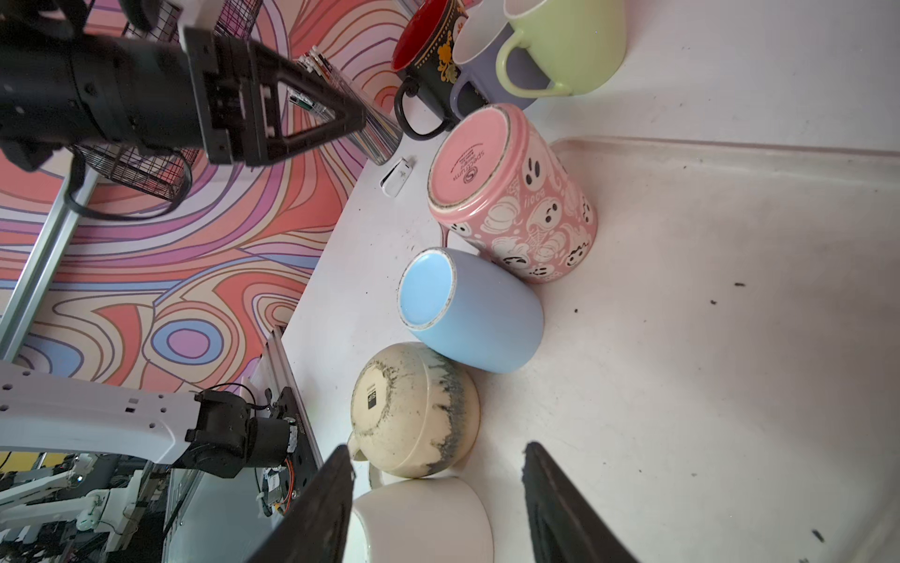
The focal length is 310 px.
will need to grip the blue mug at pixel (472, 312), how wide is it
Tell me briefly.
Roughly 7.3 cm.
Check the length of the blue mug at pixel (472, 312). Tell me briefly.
Approximately 12.2 cm.
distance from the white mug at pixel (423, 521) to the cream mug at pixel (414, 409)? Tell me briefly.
~6.5 cm
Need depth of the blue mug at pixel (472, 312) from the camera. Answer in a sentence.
Its depth is about 21.1 cm.
